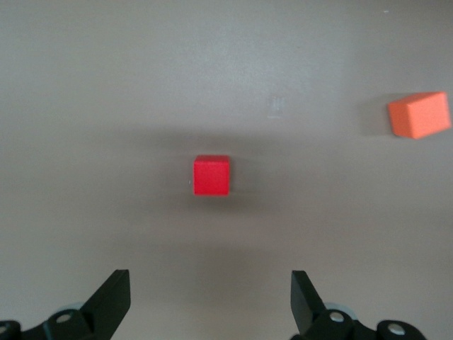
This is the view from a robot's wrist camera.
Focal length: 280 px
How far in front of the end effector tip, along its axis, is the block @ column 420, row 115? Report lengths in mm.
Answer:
204 millimeters
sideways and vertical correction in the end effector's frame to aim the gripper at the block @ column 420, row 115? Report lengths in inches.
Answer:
10.3 inches to the right / 4.8 inches up
